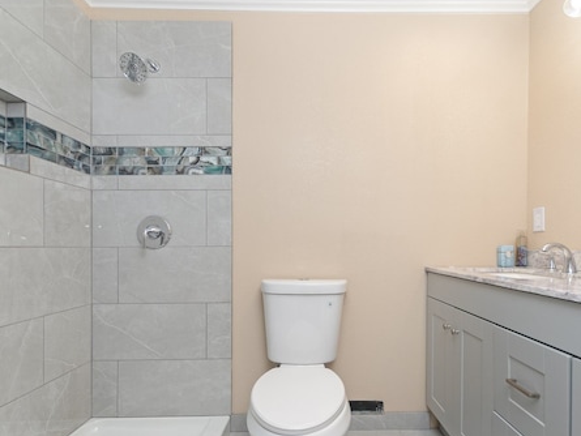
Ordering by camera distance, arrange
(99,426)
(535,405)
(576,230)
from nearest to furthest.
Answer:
(535,405) < (576,230) < (99,426)

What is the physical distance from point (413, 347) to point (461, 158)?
3.36 feet

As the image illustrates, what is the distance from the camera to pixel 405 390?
5.40 ft

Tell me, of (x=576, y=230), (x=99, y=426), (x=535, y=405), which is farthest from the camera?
(x=99, y=426)

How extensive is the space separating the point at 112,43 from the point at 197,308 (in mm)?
1396

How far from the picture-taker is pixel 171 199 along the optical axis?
1.82 m

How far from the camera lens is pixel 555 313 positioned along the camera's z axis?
78cm

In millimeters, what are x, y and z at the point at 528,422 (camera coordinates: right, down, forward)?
(674, 581, 841)

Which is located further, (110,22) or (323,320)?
(110,22)

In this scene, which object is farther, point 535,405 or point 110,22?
point 110,22

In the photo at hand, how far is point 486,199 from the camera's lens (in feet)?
5.59

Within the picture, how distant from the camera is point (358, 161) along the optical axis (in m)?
1.77

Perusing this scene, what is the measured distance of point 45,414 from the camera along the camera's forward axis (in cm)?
143

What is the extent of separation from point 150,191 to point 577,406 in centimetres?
186

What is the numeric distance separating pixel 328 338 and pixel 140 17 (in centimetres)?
186

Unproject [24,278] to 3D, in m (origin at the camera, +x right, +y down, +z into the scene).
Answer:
(-1.01, 0.25, 1.40)

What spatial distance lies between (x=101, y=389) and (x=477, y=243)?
81.3 inches

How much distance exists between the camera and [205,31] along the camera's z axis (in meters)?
1.88

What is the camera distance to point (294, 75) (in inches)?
72.5

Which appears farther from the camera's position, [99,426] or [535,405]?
[99,426]

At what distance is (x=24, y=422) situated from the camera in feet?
4.34

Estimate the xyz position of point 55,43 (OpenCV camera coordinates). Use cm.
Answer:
(-99, -73, 166)

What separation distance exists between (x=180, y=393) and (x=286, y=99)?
62.8 inches
